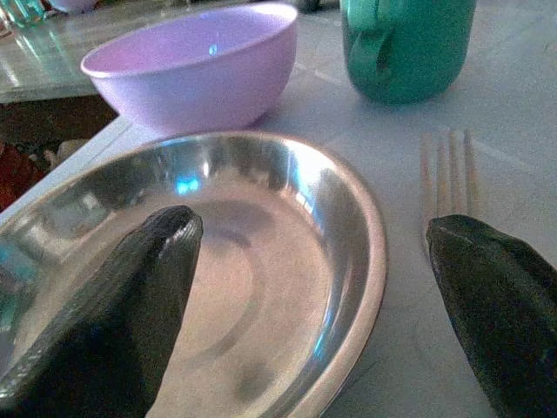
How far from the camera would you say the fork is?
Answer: ~172 millimeters.
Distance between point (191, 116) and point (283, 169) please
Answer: ~71 millimeters.
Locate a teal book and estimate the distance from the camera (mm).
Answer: Not in the image.
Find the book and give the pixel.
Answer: Not found.
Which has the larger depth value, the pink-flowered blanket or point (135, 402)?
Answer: Pink-flowered blanket not visible.
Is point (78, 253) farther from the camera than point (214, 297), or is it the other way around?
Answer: Point (78, 253).
